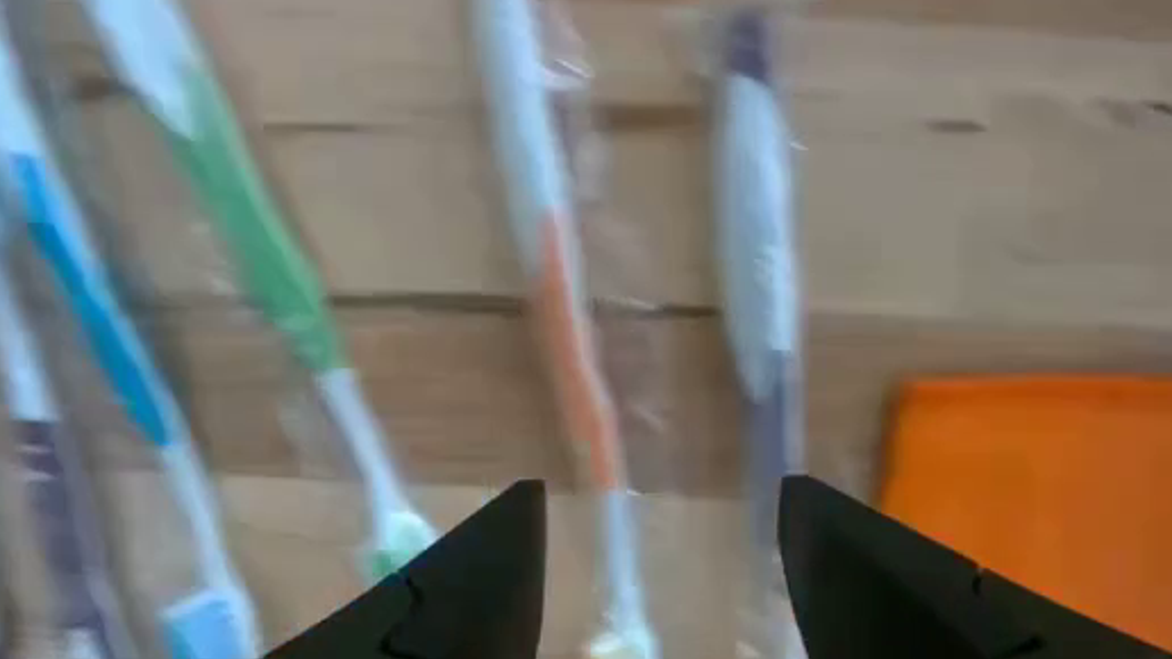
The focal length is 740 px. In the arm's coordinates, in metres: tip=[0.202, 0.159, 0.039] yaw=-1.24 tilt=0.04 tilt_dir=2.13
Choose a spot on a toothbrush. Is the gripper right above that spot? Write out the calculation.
Toothbrush: pixel (210, 619)
Where the gripper would land: (665, 386)
Offset right in the image: about -0.106 m
Offset up in the image: about -0.060 m
Image right, in the arm's axes = (cos(yaw), sin(yaw)) = (cos(-1.24), sin(-1.24)) = (0.325, -0.946)
Image up, in the arm's axes = (-sin(yaw), cos(yaw)) = (0.946, 0.325)
Move = offset right * image right + offset up * image up = -0.106 * (0.325, -0.946) + (-0.060) * (0.946, 0.325) = (-0.091, 0.081) m
Target = tip + move = (0.202, 0.159) + (-0.091, 0.081) = (0.111, 0.240) m
Distance to move = sqrt((-0.091)^2 + 0.081^2) = 0.122 m
Lined up (within 0.02 m)? 0.122 >= 0.02, so no
